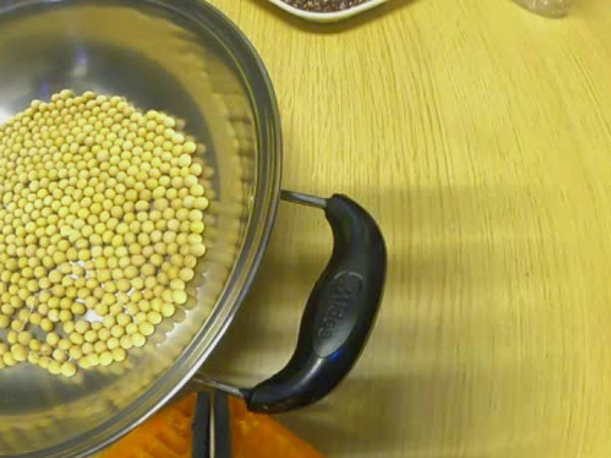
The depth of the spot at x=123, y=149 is 9 inches.
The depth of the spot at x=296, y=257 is 8 inches.
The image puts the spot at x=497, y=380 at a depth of 7 inches.
